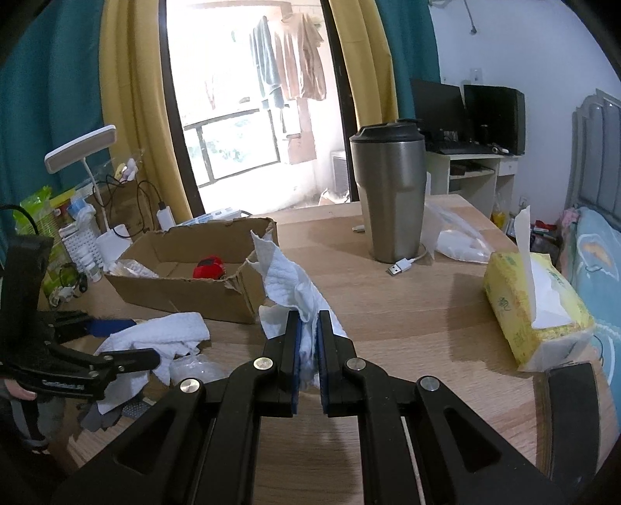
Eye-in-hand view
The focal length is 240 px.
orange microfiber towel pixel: no orange microfiber towel in view
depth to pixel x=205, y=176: 2.11 metres
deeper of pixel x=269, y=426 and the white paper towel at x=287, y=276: pixel x=269, y=426
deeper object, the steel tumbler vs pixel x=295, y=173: pixel x=295, y=173
